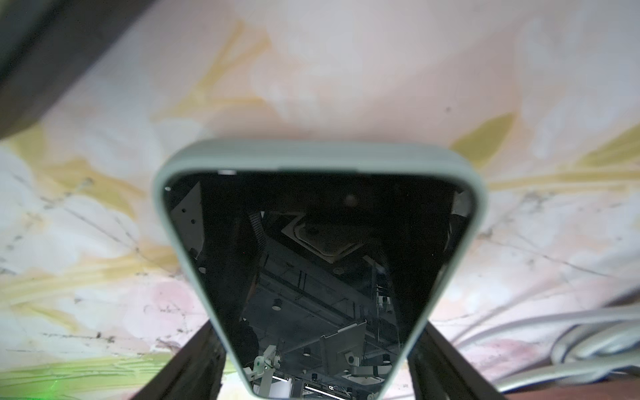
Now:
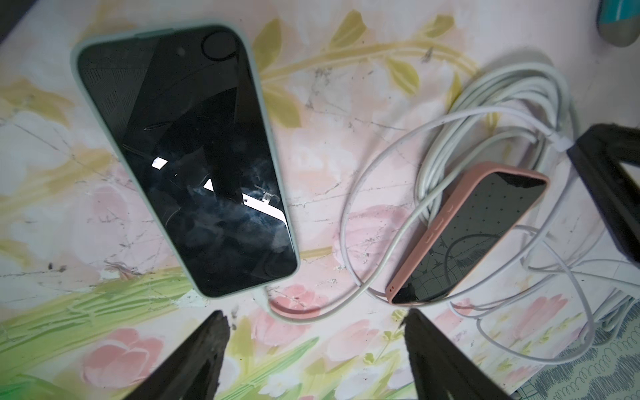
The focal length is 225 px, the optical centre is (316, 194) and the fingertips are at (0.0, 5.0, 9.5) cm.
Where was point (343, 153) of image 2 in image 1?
[497, 288]
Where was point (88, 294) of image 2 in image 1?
[135, 358]
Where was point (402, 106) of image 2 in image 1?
[629, 251]
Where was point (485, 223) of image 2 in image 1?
out of view
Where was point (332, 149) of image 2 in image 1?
[485, 283]
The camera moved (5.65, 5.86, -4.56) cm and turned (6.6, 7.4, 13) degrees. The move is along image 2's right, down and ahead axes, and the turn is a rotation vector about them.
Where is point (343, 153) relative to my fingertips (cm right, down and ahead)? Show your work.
Match in image 1: (497, 288)
Lens distortion: small
Corrected for the turn = (497, 288) rotated by (-6.6, -7.4, -13) degrees = (478, 270)
Parallax in x = 478 − 343 = 135 px
Pixels from centre = 478 − 316 = 162 px
Depth = (focal length × move right − pixels from centre × move ahead) ÷ parallax = (225 × 5.65 − 162 × (-4.56)) ÷ 135 = (1271.25 − (-738.72)) ÷ 135 = 2009.97 ÷ 135 = 14.9 cm
Right of the camera = (x − centre x) × depth ÷ focal length = (343 − 316) × 14.9 ÷ 225 = 1.8 cm
Down from the camera = (y − centre y) × depth ÷ focal length = (153 − 194) × 14.9 ÷ 225 = -2.7 cm
Offset = (right, down, depth) − fingertips = (1.8, -2.7, 14.9) − (0.0, 5.0, 9.5) = (1.8, -7.7, 5.4) cm
Between the fingers? no
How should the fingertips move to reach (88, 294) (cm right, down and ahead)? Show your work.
Match in image 1: (135, 358)
Lens distortion: small
Corrected for the turn = (135, 358) rotated by (-6.6, -7.4, -13) degrees = (113, 477)
Parallax in y = 477 − 294 = 183 px
Pixels from centre = 477 − 194 = 283 px
Depth = (focal length × move down − pixels from centre × move ahead) ÷ parallax = (225 × 5.86 − 283 × (-4.56)) ÷ 183 = (1318.5 − (-1290.48)) ÷ 183 = 2608.98 ÷ 183 = 14.3 cm
Right of the camera ≈ -14.5 cm
Down from the camera ≈ 6.0 cm
Offset = (right, down, depth) − fingertips = (-14.5, 6.0, 14.3) − (0.0, 5.0, 9.5) = (-14.5, 1.0, 4.8) cm
Between the fingers? no
